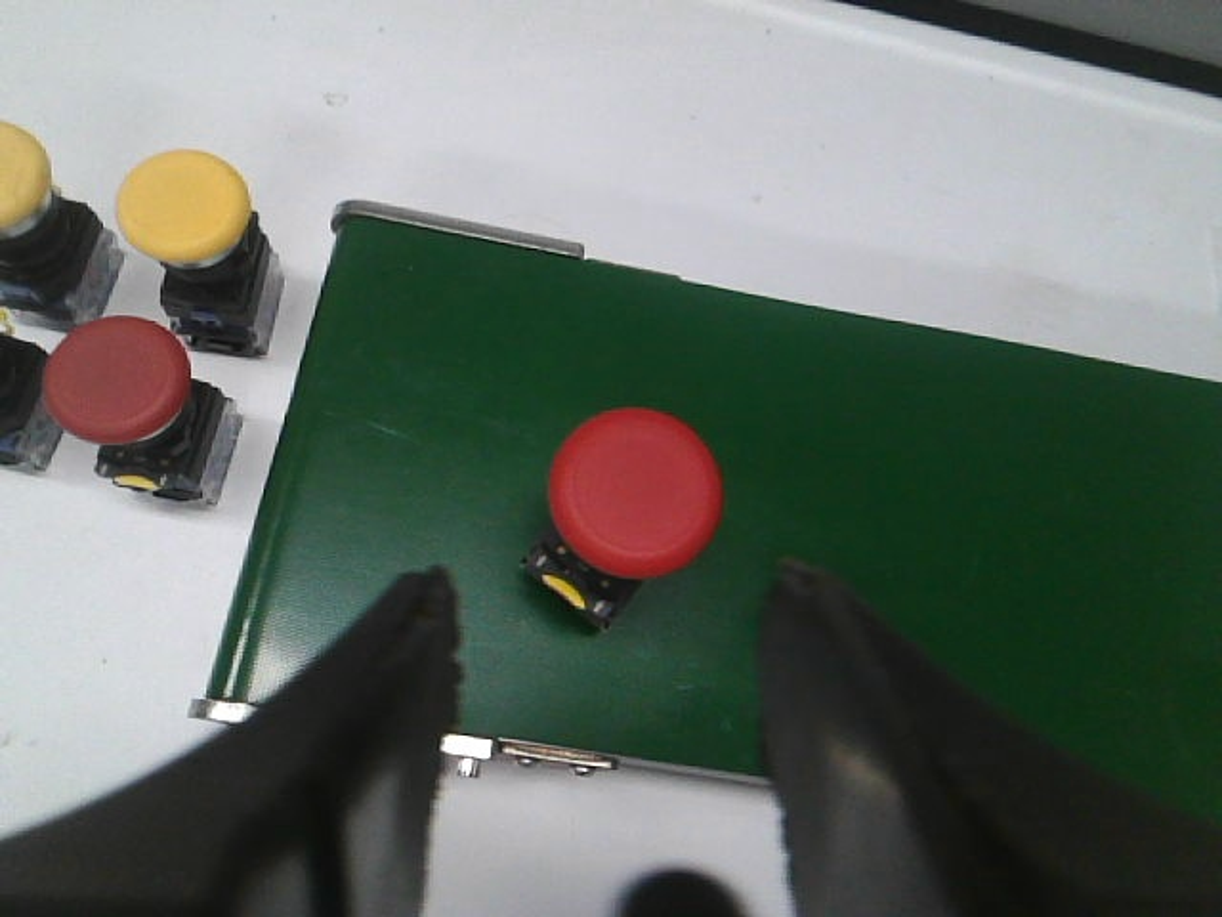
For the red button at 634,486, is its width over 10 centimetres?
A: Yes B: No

B

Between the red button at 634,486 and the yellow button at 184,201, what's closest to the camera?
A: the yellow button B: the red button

B

